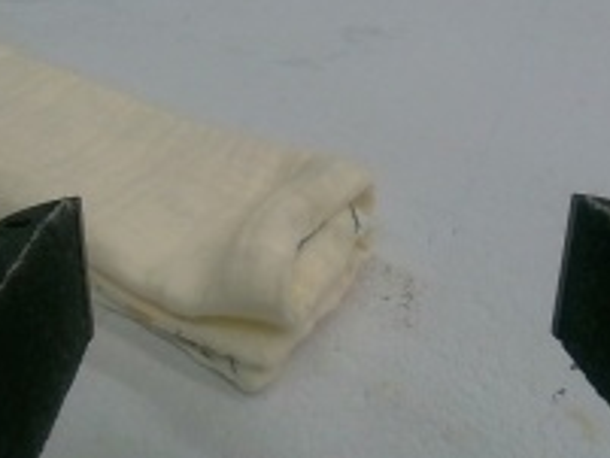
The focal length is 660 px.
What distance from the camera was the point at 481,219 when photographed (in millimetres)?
229

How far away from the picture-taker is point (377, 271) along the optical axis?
0.674ft

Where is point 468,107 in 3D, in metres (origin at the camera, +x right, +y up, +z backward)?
(0.067, 0.050, -0.276)

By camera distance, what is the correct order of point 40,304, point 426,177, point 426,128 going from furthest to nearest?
point 426,128
point 426,177
point 40,304

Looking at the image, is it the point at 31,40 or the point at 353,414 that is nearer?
the point at 353,414

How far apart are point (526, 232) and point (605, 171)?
0.179 feet

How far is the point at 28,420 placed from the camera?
0.257 ft

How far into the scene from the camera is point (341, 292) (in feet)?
0.620

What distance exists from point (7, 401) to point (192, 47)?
0.769 ft

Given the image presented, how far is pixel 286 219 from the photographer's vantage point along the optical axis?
176 millimetres

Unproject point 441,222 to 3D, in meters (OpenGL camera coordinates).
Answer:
(0.045, 0.002, -0.225)

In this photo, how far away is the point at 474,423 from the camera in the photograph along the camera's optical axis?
173mm

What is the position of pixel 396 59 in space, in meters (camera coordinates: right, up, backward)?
(0.040, 0.076, -0.296)

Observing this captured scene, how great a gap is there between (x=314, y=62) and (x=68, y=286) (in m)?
0.214

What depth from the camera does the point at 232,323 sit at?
165 mm

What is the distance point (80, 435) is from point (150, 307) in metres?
0.035

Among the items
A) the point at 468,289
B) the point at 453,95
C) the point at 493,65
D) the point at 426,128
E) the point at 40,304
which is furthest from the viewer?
the point at 493,65

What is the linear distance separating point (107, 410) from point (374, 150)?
137mm

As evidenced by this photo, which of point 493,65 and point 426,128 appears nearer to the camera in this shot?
point 426,128

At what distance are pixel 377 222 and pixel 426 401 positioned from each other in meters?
0.065

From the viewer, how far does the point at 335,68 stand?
0.285 m

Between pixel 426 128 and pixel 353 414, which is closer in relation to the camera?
pixel 353 414

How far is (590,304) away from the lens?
0.098 meters
